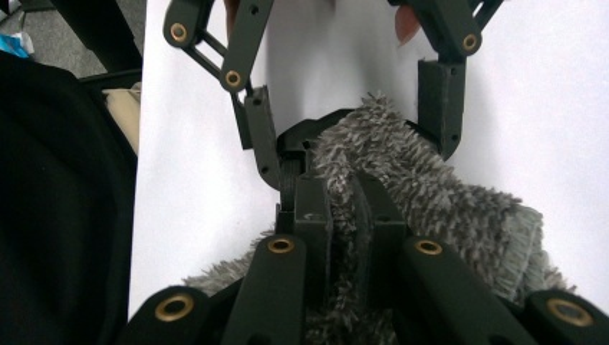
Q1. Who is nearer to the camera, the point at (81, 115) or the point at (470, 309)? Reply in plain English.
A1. I'd say the point at (470, 309).

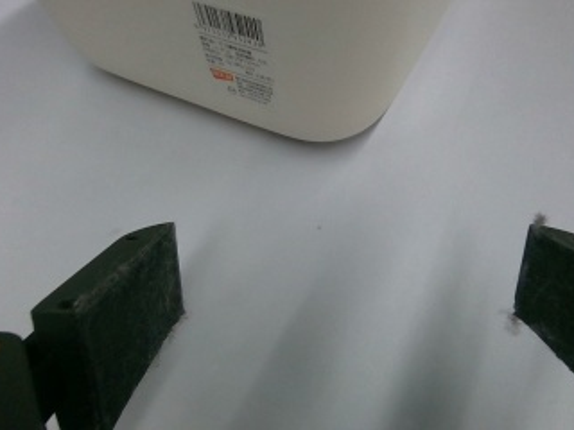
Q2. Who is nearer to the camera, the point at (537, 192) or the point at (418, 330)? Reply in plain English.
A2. I'd say the point at (418, 330).

